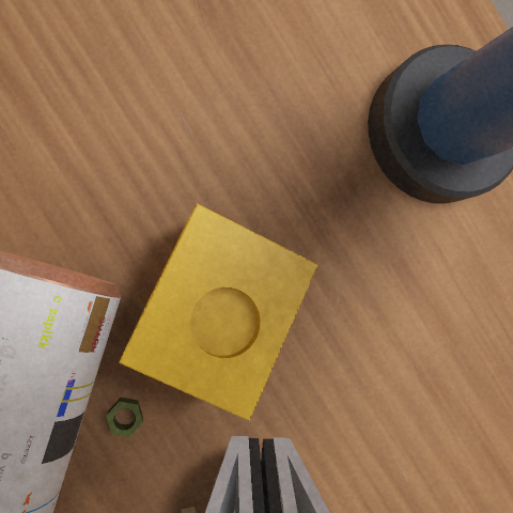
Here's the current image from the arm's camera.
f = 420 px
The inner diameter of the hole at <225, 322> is 2.9 cm.
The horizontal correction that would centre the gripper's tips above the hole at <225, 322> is 2.8 cm.
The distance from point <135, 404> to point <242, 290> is 8.9 cm.
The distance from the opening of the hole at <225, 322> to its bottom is 0.6 cm.
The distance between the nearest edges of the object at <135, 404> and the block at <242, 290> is 2.5 cm.
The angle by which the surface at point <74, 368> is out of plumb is 39°.
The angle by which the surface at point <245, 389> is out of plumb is 90°.
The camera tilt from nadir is 14°.
